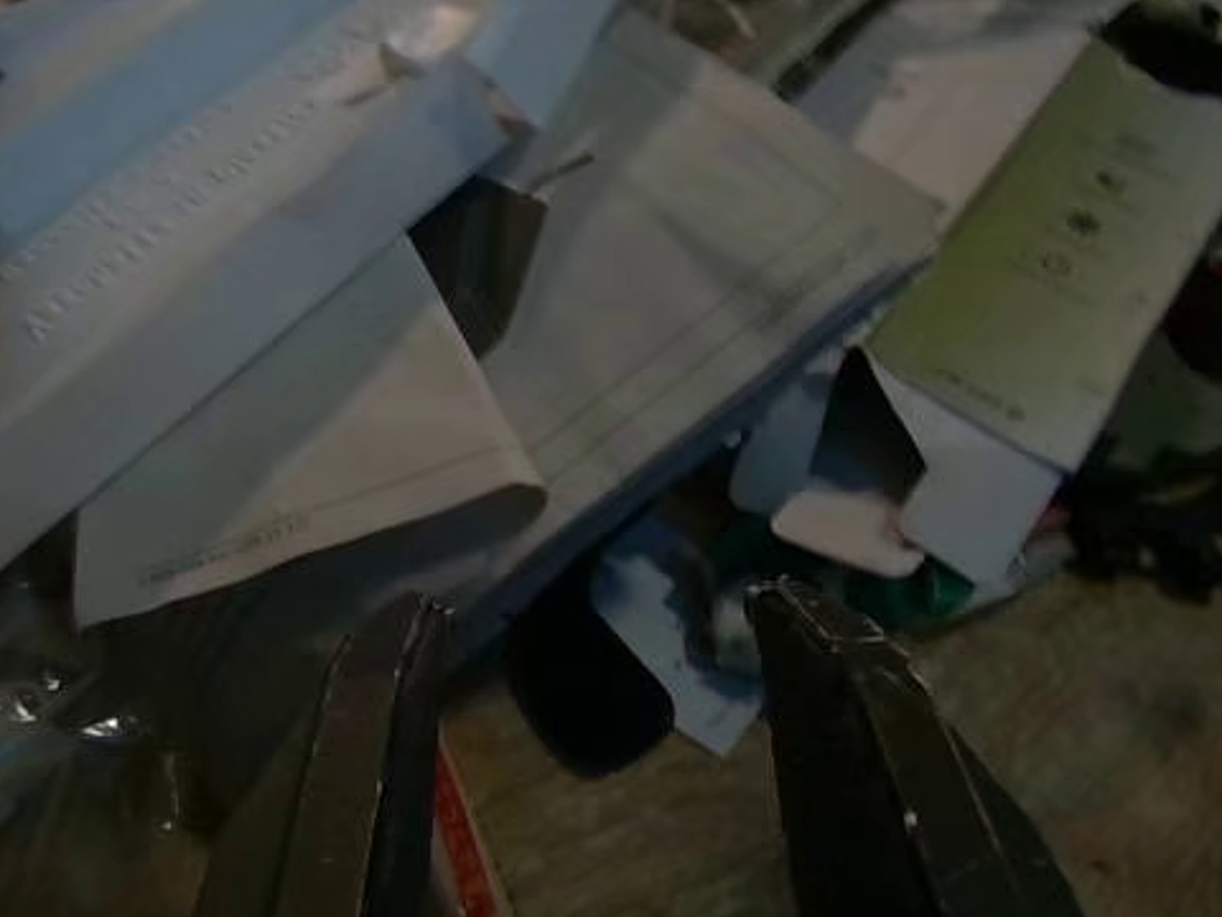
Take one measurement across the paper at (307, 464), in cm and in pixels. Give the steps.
True size: about 5.6 cm
Opposite edges: (78, 590), (478, 372)
Size in the image = sqrt((478 - 78)^2 + (590 - 372)^2) = 456 px
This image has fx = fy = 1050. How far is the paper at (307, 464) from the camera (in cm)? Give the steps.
Distance from the camera = focal length * true size / size in the image = 1050 * 5.6 / 456 = 12.9 cm
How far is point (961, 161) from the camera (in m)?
0.215
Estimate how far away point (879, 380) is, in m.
0.191
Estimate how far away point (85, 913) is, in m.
0.142
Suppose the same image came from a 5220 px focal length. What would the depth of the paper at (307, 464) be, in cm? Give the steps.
Distance from the camera = focal length * true size / size in the image = 5220 * 5.6 / 456 = 64.1 cm
